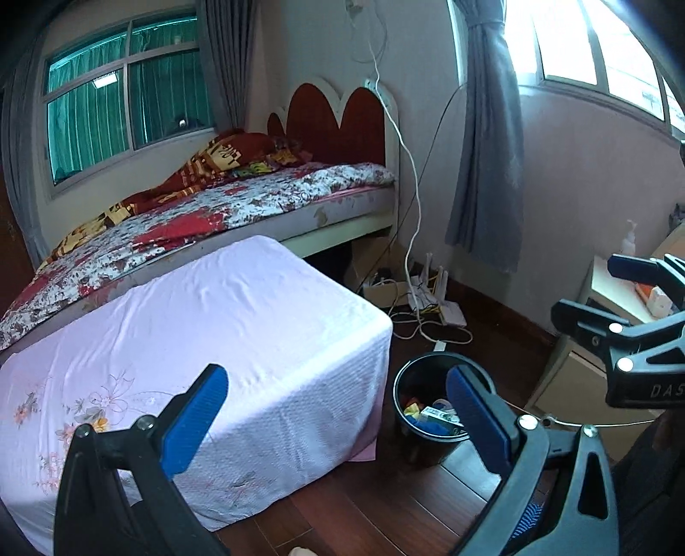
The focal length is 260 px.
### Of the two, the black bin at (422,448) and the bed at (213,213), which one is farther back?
The bed.

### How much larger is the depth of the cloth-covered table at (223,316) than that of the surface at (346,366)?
7.8 centimeters.

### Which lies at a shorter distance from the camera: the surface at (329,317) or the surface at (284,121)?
The surface at (329,317).

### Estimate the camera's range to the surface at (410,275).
131.4 centimeters.

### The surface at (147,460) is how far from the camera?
4.9 centimeters.

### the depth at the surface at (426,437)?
41.7 centimeters.

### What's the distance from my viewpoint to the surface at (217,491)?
31.5 centimeters.

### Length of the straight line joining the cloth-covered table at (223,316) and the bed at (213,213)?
47.1 centimeters.

